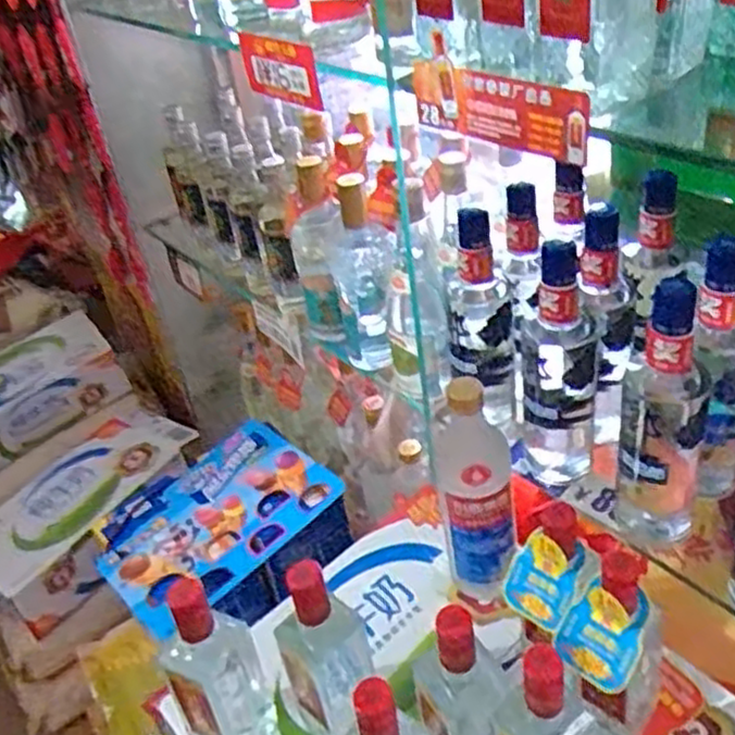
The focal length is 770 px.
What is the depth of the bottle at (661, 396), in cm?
65.6
